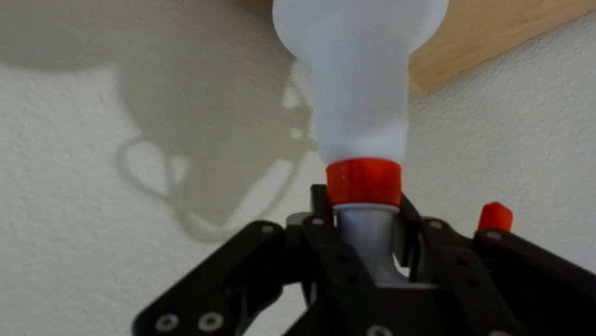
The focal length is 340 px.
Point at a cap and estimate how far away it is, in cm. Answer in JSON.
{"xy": [363, 178], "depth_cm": 14.3}
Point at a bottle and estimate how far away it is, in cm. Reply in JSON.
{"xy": [355, 38], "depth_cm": 15.1}
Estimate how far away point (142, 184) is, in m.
0.345
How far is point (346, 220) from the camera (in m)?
0.143
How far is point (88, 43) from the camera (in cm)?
34.6
